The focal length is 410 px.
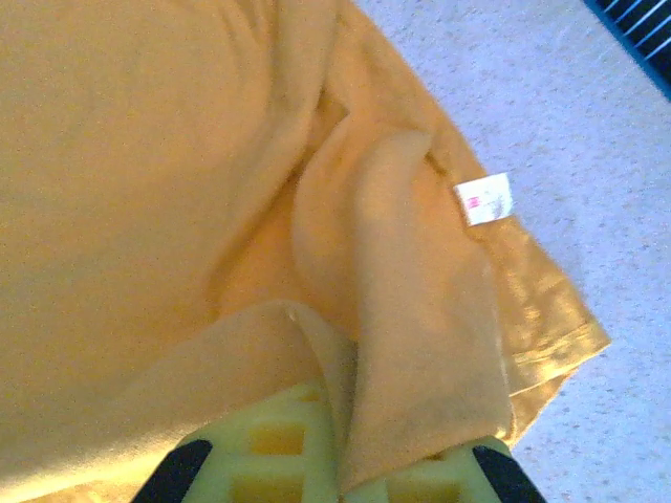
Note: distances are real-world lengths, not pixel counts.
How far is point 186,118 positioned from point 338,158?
10.3 cm

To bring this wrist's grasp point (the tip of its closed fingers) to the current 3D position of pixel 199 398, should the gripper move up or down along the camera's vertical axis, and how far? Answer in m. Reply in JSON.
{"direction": "down", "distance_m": 0.034}

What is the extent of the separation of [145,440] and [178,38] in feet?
0.859

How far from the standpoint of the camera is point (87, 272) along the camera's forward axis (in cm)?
21.5

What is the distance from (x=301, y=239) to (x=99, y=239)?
11.1 cm

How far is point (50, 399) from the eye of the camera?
0.618 ft

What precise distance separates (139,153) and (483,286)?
0.227m

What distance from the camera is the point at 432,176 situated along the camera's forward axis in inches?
11.37

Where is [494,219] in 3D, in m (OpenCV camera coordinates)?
(0.113, -0.022, 0.289)

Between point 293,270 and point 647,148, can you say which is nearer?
point 293,270

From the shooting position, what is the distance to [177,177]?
0.249 meters

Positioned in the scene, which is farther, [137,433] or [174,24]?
[174,24]

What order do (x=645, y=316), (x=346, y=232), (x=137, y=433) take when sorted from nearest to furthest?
(x=137, y=433)
(x=346, y=232)
(x=645, y=316)

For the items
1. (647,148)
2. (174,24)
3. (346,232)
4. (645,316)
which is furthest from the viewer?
(647,148)

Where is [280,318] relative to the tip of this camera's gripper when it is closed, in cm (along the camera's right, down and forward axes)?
(-2.9, -0.1, 11.2)

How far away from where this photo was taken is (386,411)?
7.4cm

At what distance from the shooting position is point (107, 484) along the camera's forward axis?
7.05 inches

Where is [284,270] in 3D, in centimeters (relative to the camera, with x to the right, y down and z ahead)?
(-2.9, 1.1, 23.4)

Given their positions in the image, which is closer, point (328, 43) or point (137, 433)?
point (137, 433)

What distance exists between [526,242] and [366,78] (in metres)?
0.167

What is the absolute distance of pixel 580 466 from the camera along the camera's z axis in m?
0.256

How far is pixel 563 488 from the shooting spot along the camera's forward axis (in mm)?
248

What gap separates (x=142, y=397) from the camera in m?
0.187

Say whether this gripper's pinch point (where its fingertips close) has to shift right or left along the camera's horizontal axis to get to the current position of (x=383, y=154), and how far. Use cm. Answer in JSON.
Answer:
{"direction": "right", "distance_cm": 2.9}

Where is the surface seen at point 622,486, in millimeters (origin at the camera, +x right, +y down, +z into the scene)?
(184, 151, 259)

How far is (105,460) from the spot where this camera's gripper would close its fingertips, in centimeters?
13.9

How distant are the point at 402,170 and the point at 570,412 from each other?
195mm
